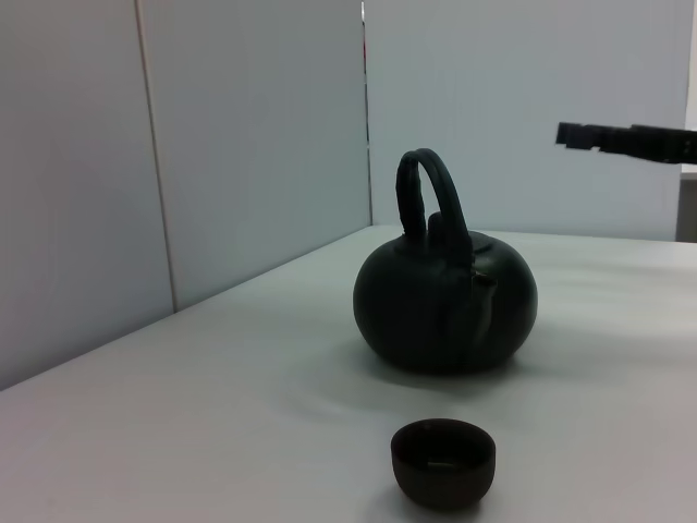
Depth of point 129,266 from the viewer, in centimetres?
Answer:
58.7 centimetres
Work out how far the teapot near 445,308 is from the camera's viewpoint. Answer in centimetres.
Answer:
42.9 centimetres
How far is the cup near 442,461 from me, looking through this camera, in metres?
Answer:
0.351 metres
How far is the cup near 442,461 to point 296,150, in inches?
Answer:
19.9 inches
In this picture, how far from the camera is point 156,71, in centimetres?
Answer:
58.6 centimetres
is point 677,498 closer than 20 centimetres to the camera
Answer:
no
